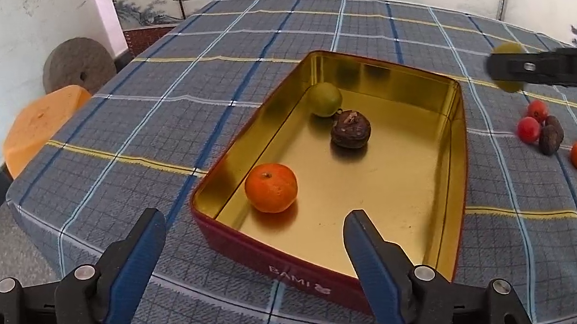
Which fits the blank to make this true, closer to or farther from: 'the stone disc is ___ the camera than the green fruit located at <325, 98>'? farther from
If the picture were flipped upside down, would the stone disc be below the dark brown fruit located at <350, 129>? yes
Turn this photo 90° to the right: does the stone disc end up above or below the green fruit located at <325, 98>? above
Suppose the stone disc gets flicked horizontally so it leaves the picture as soon as possible. Does it go right or left? left
Of the statements the stone disc is nearer or the dark brown fruit located at <350, 129> is nearer, regarding closeness to the lens, which one holds? the dark brown fruit is nearer
